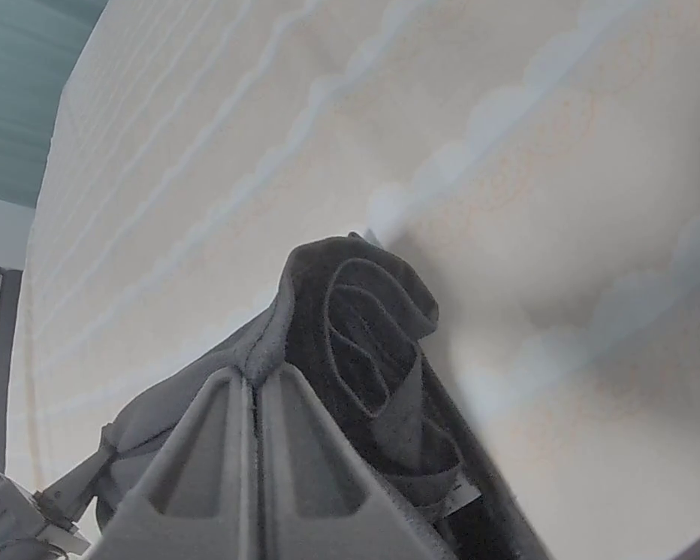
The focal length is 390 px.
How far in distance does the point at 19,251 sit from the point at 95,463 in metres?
2.417

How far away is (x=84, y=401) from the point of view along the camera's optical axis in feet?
1.219

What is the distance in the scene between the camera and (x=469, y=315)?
0.141m

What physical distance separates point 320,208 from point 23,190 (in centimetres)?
263.2

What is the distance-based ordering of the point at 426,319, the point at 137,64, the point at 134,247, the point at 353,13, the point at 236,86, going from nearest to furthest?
the point at 426,319, the point at 353,13, the point at 236,86, the point at 134,247, the point at 137,64

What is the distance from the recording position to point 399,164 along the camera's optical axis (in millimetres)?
162

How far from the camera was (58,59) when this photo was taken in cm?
117.4

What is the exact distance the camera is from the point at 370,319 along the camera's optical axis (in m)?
0.126

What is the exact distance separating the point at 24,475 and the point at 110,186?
55.1 cm

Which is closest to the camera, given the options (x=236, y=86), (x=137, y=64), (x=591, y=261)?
(x=591, y=261)

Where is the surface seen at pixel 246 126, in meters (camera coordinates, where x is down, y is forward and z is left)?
(-0.100, 0.237, 0.066)

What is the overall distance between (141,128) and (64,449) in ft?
1.349

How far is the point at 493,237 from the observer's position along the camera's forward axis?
137mm

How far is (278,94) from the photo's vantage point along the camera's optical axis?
0.719 ft

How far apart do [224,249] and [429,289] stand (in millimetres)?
140

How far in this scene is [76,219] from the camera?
0.506 m

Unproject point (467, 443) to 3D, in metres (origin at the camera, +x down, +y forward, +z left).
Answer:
(0.055, 0.134, -0.040)

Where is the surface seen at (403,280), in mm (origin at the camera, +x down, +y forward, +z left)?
(0, 139, -18)

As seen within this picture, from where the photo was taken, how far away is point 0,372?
1.601 metres

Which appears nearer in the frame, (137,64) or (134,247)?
(134,247)

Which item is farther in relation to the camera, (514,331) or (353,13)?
(353,13)

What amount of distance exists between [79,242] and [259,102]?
41.8 centimetres

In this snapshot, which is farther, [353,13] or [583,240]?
[353,13]
